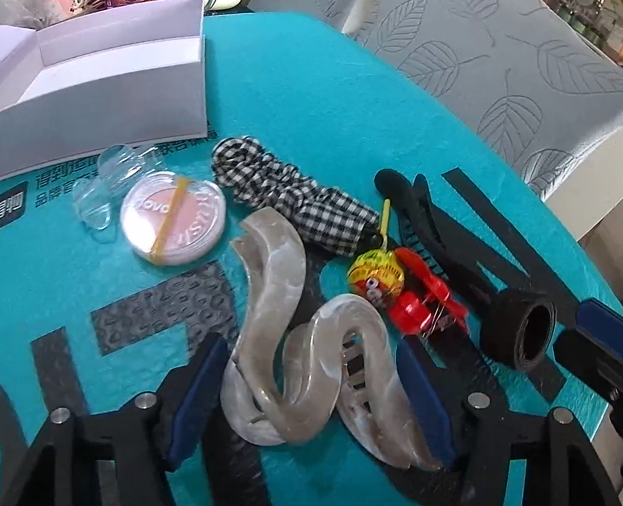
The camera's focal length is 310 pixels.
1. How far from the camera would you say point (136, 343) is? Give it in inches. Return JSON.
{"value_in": 5}
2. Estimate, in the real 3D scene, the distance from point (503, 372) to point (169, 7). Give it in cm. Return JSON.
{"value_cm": 45}
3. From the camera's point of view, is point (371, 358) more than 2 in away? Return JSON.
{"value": true}
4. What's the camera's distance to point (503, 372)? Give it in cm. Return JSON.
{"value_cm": 14}
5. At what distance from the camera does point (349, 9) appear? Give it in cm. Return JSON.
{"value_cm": 52}
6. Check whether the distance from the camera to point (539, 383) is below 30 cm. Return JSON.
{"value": true}
